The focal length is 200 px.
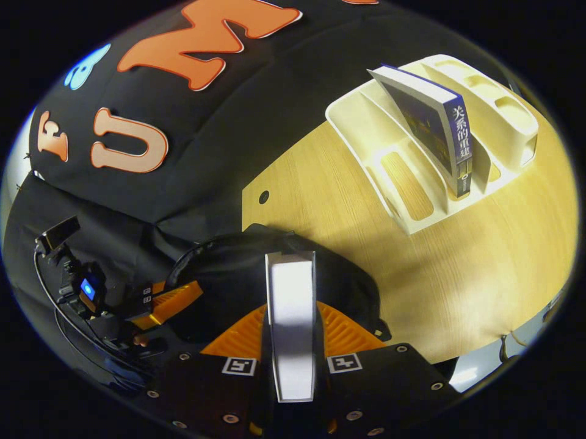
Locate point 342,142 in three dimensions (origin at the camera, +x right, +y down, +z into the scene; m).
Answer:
(0.139, -0.239, 0.491)

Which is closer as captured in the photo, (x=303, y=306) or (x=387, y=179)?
(x=303, y=306)

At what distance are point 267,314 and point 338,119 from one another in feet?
1.132

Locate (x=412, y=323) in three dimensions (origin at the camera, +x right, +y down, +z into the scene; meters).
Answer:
(0.213, 0.203, 0.248)

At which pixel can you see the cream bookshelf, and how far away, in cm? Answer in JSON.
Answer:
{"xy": [381, 134], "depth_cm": 33.9}

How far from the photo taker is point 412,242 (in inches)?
11.93

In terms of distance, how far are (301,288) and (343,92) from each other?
0.592 meters

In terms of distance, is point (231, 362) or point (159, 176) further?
point (159, 176)

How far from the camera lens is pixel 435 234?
10.80 inches

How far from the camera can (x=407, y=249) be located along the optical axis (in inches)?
12.08

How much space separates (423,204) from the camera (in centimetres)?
30.3

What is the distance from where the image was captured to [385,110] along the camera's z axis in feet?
0.932

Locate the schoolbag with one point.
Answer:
(240,274)

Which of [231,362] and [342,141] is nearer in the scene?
[231,362]

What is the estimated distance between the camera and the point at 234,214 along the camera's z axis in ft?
2.910

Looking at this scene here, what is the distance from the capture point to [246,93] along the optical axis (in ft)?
1.302

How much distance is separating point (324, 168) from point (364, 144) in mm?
169

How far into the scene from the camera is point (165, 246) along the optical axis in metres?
0.816

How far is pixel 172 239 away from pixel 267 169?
62.6 centimetres
